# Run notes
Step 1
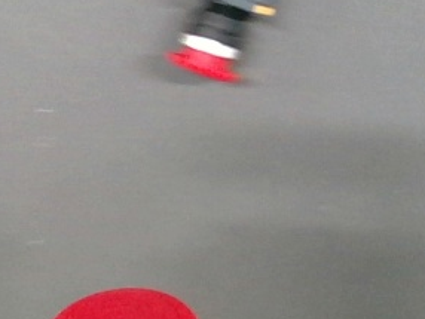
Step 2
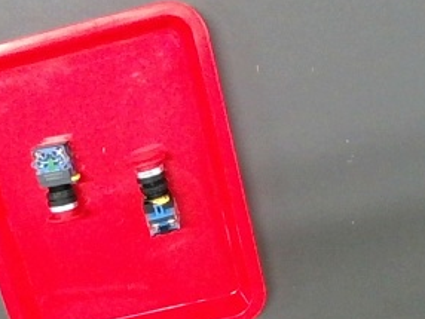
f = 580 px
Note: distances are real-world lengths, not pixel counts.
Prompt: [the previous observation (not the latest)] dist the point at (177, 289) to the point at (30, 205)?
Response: They're about 10.9 cm apart.

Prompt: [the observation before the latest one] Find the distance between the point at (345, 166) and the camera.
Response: It's 35.1 cm away.

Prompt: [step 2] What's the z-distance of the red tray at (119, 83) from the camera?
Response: Its depth is about 56.2 cm.

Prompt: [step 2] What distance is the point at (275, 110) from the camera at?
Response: Roughly 57.9 cm from the viewpoint.

